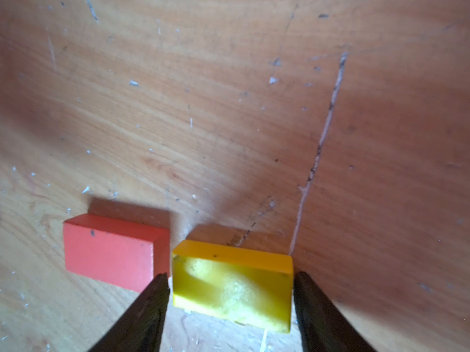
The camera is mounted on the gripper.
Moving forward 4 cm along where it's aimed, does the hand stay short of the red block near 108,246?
No.
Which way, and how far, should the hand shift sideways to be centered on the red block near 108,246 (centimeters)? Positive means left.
+6.9
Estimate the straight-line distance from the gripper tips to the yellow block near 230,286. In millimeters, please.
6
